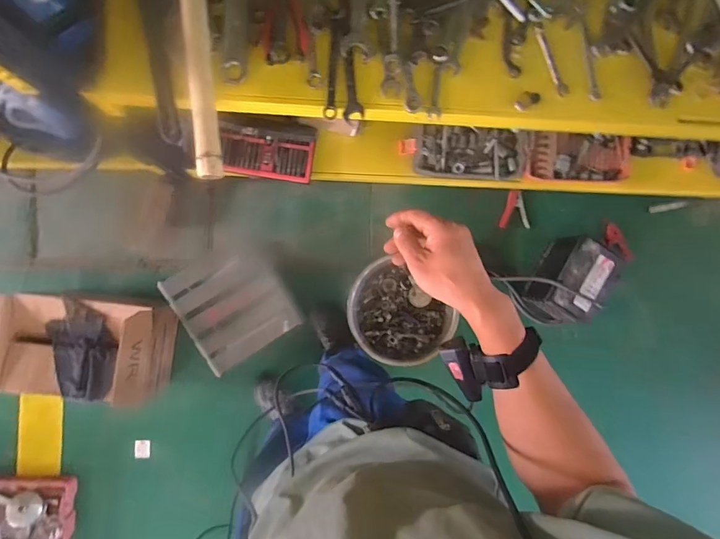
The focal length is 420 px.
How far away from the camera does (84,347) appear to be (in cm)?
111.4

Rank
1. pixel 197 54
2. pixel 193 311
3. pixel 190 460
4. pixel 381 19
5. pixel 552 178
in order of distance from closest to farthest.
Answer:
pixel 197 54, pixel 381 19, pixel 193 311, pixel 552 178, pixel 190 460

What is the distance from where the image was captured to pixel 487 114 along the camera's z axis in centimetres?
69.3

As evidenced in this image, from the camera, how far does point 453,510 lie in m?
0.34

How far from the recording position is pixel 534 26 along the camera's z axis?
0.68 metres

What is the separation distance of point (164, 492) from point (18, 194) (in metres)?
1.02

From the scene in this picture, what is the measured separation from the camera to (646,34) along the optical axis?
70.8 centimetres

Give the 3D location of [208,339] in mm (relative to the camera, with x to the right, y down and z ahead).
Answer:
(-397, 182, 1098)

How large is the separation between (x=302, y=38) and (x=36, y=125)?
760mm

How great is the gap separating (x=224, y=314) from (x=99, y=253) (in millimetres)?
552

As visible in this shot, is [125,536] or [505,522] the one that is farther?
[125,536]

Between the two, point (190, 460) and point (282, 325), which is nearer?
point (282, 325)

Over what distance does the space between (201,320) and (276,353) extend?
1.129ft

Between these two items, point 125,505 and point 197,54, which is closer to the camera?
point 197,54

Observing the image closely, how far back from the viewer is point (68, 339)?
1.11m

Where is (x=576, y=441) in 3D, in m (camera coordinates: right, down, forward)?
(0.205, 0.163, 0.398)

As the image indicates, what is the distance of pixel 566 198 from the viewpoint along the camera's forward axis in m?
1.43

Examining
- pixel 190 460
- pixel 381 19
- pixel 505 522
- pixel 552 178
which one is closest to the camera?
pixel 505 522

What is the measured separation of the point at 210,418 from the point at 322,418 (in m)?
0.84

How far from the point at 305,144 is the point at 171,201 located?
485 millimetres

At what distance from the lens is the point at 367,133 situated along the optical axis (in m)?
1.15

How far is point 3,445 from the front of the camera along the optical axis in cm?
151.1

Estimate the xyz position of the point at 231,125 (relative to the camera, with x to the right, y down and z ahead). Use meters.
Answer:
(-0.310, -0.347, 1.015)
